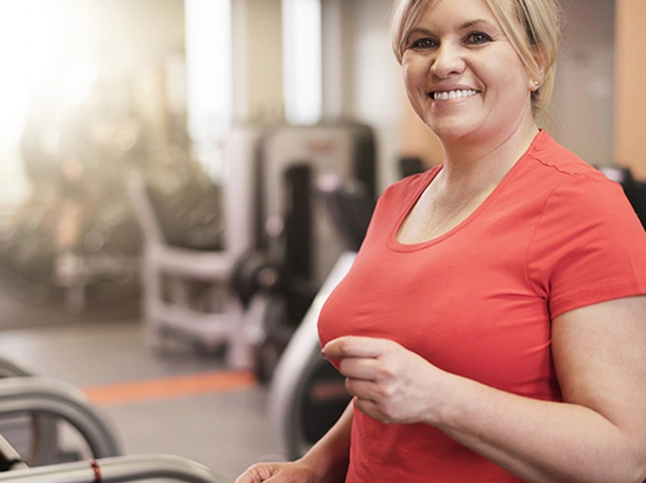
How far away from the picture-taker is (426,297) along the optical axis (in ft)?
3.23

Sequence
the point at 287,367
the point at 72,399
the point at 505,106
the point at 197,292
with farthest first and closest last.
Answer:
1. the point at 197,292
2. the point at 287,367
3. the point at 72,399
4. the point at 505,106

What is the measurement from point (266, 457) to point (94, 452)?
48.0 inches

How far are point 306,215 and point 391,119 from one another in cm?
435

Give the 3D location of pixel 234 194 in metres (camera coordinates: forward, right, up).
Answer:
(4.96, -0.49, 0.26)

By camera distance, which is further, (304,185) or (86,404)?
(304,185)

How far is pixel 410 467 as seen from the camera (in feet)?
3.37

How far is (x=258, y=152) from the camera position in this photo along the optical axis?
16.3 feet

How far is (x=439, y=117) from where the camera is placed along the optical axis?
1.03 metres

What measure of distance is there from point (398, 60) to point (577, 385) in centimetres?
45

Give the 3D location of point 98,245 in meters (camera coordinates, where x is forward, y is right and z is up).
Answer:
(8.18, -2.05, -0.04)

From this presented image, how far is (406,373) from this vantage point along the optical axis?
827mm

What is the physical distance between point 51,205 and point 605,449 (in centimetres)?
803

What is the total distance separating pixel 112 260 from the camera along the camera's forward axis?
26.7 ft

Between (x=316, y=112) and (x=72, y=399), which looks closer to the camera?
(x=72, y=399)

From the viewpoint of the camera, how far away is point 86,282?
7635 millimetres

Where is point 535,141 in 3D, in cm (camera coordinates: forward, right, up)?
(105, 25, 12)

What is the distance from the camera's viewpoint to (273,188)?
193 inches

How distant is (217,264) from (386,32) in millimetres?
3893

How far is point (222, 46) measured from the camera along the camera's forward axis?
29.1 feet

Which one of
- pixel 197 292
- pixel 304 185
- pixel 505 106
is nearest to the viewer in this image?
pixel 505 106

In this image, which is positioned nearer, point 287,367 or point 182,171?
point 287,367

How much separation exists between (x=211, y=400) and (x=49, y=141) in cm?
492
